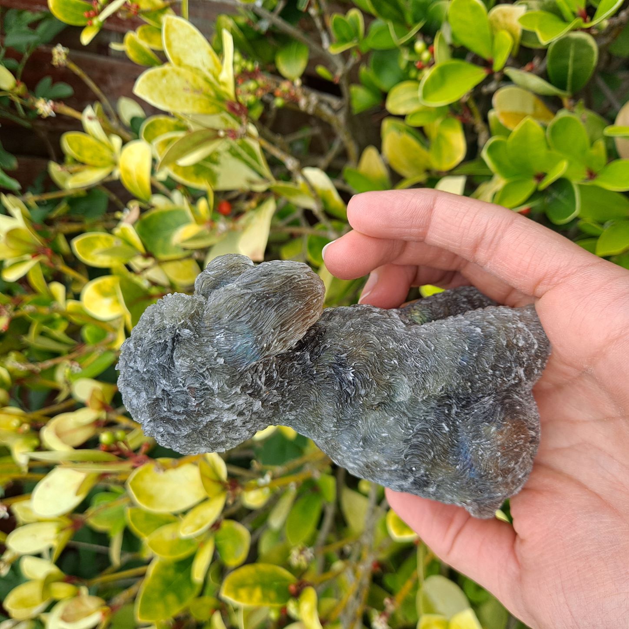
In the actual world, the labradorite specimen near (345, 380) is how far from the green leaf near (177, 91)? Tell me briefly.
approx 13.7 cm
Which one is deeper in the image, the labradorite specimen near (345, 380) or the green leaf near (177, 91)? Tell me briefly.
The green leaf, by depth.
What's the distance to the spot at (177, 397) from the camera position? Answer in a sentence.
That's 24.2 cm.
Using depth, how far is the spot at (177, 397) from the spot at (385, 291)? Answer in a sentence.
My estimate is 11.7 cm.
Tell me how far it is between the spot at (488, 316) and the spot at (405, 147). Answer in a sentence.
It's about 11.2 cm.
